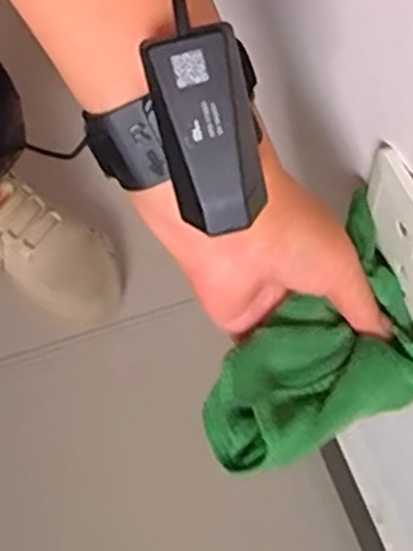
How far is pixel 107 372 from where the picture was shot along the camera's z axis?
2.902 ft

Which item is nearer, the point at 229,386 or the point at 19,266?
the point at 229,386

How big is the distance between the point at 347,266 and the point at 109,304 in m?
0.42

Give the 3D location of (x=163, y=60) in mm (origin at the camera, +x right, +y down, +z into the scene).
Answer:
(-14, -72, 241)

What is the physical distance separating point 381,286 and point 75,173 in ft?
1.65

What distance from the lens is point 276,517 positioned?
851 millimetres

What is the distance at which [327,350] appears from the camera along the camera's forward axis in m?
0.37

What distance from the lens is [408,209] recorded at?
1.116ft

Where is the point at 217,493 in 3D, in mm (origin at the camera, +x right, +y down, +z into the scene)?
(12, 235, 857)

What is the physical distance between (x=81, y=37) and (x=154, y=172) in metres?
0.06

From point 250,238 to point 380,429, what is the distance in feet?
0.93

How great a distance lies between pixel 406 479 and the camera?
1.776 ft

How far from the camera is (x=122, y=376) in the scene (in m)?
0.89

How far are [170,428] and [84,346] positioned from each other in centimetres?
13.6

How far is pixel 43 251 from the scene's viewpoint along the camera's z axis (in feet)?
2.39

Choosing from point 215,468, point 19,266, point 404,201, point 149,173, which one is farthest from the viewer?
point 215,468

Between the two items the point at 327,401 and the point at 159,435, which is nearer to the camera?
the point at 327,401

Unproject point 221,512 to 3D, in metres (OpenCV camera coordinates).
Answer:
(0.016, 0.253, 0.849)

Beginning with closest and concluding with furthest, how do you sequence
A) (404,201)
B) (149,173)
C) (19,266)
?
1. (149,173)
2. (404,201)
3. (19,266)

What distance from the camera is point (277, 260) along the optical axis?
32.7 cm

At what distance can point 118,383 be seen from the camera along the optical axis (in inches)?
34.81

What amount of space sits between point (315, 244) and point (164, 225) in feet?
0.22

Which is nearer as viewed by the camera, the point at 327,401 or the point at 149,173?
the point at 149,173
